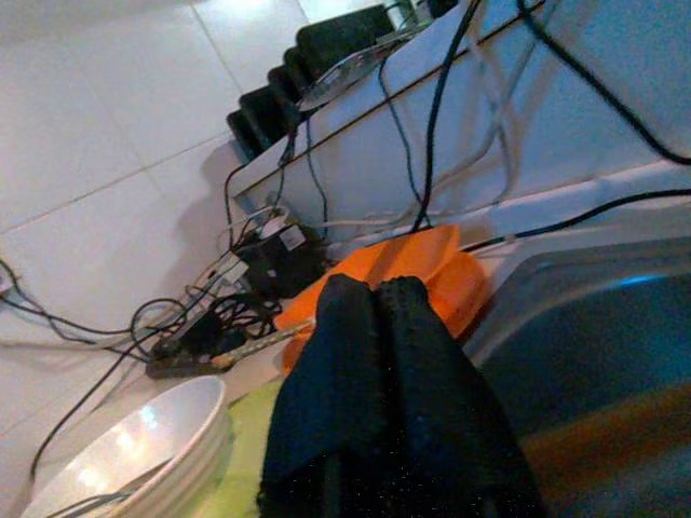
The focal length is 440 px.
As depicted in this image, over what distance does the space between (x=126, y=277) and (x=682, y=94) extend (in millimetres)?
830

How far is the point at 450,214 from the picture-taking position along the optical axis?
51.4cm

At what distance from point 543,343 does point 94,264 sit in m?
0.752

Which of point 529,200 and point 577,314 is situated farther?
point 529,200

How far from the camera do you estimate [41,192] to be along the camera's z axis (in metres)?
0.743

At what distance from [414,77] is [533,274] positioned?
0.230m

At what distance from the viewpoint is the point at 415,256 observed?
45.4 centimetres

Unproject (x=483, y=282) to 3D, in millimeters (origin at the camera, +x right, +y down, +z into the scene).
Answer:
(123, 24, 390)

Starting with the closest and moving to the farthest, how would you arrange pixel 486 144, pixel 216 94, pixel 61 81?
pixel 486 144 → pixel 61 81 → pixel 216 94

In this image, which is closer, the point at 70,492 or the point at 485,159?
the point at 70,492

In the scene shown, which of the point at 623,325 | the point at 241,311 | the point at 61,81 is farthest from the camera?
the point at 61,81

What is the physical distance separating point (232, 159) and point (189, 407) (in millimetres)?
657

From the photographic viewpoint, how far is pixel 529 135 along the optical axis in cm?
40.1

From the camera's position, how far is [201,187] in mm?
889

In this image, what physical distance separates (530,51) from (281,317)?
32.7cm

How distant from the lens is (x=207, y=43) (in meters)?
0.927

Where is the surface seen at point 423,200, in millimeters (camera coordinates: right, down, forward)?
(78, -56, 438)

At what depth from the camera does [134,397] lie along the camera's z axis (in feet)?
2.282

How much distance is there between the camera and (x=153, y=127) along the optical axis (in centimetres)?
85.1

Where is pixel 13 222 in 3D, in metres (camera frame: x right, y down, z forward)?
(-0.555, -0.055, 0.718)

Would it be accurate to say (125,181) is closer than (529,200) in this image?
No

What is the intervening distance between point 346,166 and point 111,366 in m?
0.553

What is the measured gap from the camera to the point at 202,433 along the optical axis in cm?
27.3
